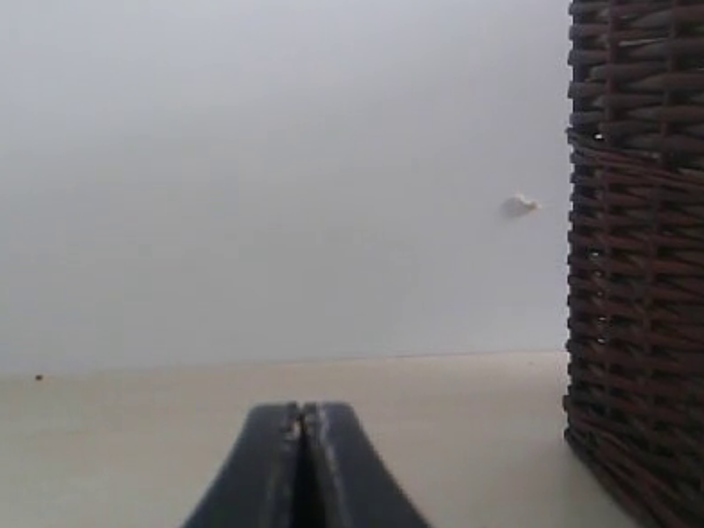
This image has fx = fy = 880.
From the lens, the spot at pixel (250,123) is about 0.651 m away.
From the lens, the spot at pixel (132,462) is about 0.578 m away.
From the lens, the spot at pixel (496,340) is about 0.716 m away.
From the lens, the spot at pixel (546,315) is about 0.711 m away.
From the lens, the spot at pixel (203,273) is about 0.689 m away.
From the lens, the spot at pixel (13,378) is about 0.708 m away.
